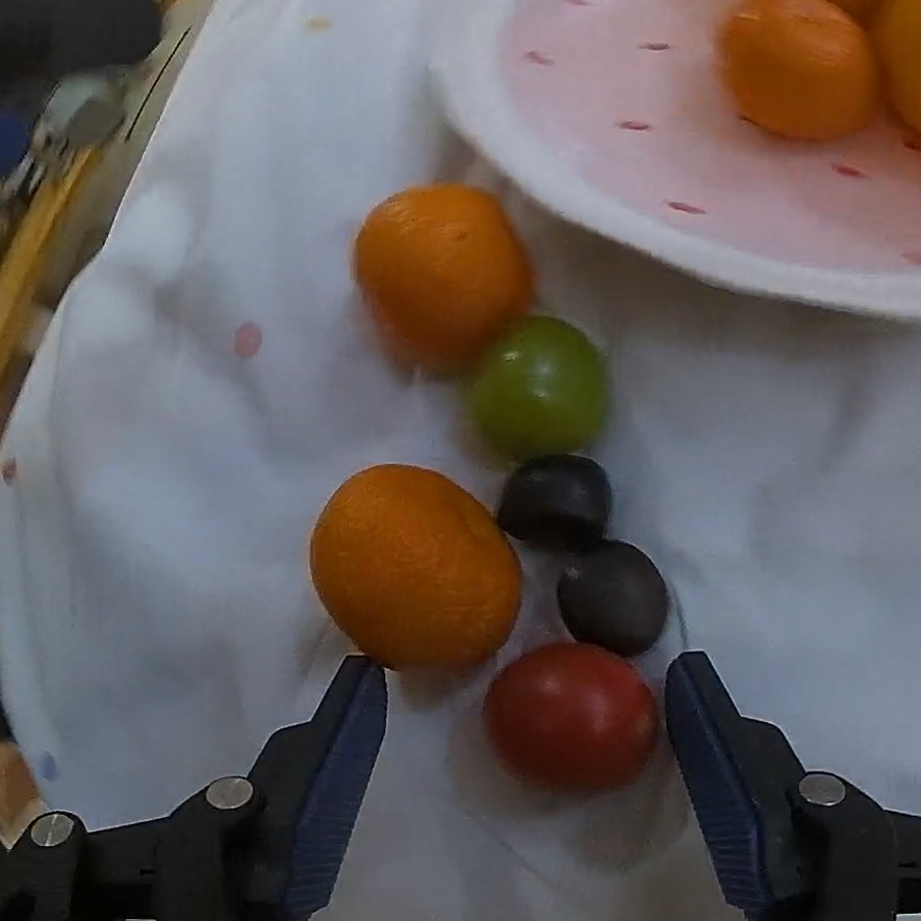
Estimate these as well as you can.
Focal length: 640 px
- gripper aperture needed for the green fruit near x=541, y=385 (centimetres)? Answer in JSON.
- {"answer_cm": 3}
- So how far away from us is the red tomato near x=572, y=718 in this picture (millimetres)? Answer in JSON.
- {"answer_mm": 104}
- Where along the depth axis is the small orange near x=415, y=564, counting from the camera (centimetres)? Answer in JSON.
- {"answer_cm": 11}
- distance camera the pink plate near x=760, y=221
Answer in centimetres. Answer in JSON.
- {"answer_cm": 14}
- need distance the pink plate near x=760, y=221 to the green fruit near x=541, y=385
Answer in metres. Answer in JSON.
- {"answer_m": 0.07}
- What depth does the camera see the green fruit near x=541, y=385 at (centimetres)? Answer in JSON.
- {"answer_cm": 13}
